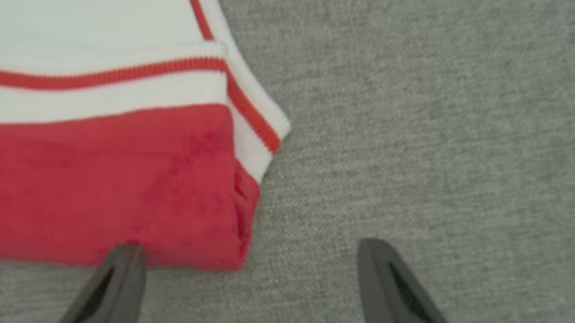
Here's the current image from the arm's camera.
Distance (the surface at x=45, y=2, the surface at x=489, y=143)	11.2 cm
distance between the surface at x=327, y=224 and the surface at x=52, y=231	6.2 cm
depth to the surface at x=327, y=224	12.2 cm
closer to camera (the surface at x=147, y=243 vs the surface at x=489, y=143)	the surface at x=147, y=243
